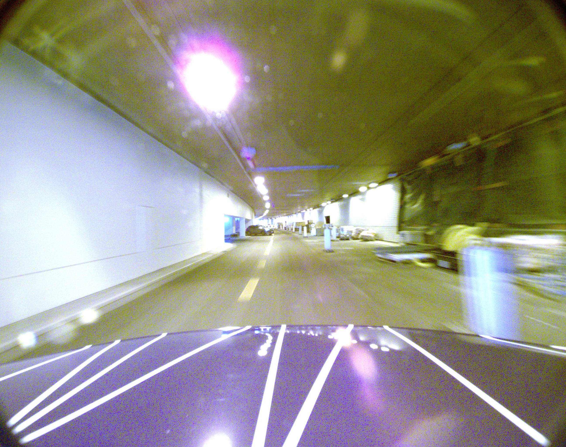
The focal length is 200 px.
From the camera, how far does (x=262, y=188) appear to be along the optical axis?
1445cm

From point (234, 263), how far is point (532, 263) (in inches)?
367

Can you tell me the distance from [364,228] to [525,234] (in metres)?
11.6

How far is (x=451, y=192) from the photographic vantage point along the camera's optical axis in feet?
28.7

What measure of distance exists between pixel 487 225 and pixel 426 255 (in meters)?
2.66

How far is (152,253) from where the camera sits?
21.0 ft

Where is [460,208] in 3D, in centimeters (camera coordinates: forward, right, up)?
(832, 738, 70)

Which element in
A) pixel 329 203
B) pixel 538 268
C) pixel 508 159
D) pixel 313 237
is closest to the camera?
pixel 538 268

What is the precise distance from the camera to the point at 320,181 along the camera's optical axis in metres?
13.2

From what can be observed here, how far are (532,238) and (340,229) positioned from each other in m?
16.1

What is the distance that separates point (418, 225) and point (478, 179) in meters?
3.75

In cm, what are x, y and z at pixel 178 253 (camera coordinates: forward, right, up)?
(788, -419, -112)

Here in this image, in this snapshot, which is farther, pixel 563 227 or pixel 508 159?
pixel 508 159

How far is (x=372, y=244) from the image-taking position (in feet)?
45.1

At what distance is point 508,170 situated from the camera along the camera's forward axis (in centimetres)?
656

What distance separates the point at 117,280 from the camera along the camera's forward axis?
502cm

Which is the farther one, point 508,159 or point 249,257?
point 249,257

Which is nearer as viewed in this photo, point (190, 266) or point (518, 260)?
point (518, 260)

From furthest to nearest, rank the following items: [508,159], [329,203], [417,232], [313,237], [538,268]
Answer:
[329,203] > [313,237] > [417,232] > [508,159] > [538,268]

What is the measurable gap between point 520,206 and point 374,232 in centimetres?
968

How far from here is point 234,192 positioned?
1690 cm

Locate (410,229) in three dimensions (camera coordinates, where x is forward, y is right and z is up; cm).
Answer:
(1151, 735, -20)

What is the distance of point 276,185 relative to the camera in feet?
46.8
